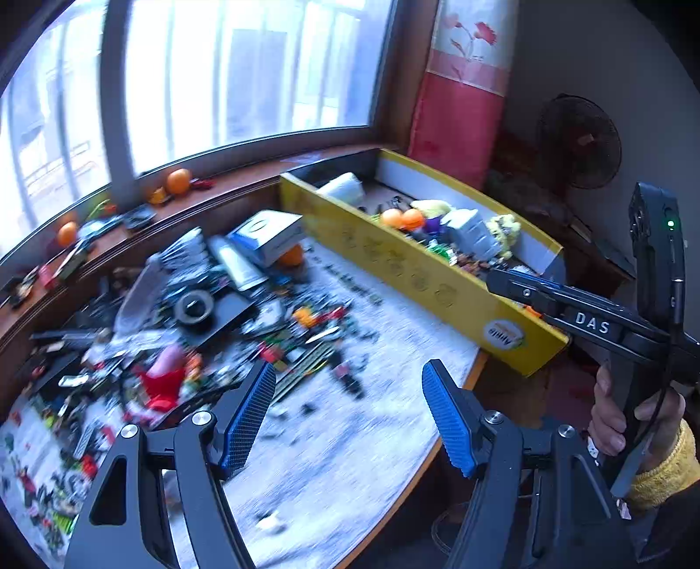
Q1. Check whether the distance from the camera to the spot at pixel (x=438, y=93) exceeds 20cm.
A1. yes

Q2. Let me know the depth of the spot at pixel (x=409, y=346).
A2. 32.2cm

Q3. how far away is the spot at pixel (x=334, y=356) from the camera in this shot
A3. 29.0cm

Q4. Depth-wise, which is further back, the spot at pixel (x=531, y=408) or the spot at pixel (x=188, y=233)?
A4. the spot at pixel (x=531, y=408)

